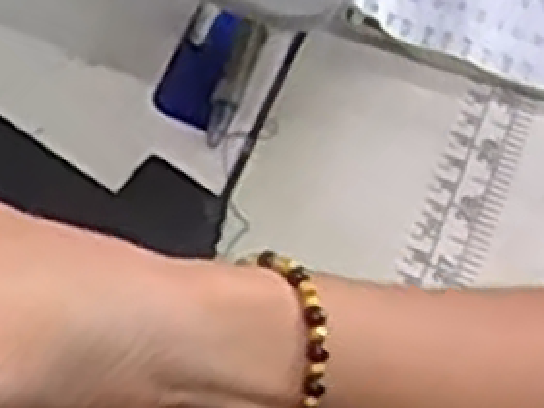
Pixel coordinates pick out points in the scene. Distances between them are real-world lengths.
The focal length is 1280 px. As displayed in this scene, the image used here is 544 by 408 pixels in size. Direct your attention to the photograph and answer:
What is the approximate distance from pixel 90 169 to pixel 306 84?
0.096 m

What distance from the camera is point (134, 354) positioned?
24.5cm

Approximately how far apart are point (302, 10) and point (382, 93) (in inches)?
4.50

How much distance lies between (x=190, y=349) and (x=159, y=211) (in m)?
0.199

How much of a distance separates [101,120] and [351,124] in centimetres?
9.6

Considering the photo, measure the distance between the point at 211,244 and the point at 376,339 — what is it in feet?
0.498

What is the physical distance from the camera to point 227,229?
45.6 cm

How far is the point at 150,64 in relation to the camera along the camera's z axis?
48.2cm

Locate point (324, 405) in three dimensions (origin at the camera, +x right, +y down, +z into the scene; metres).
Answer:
(0.012, 0.046, 0.295)

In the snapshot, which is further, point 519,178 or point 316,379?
point 519,178

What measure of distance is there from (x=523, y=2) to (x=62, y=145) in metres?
0.186

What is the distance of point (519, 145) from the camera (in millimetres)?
473

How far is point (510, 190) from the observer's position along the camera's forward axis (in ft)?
1.527

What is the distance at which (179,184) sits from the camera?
1.505ft

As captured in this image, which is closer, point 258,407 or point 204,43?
point 258,407

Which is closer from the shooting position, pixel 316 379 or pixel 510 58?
pixel 316 379

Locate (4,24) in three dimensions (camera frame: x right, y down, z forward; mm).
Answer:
(-98, -66, 470)

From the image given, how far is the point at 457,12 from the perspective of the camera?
0.487 meters

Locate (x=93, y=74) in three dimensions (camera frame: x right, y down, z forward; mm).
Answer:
(-66, -48, 477)

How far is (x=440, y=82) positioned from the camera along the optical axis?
488 millimetres

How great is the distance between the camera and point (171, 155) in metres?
0.464
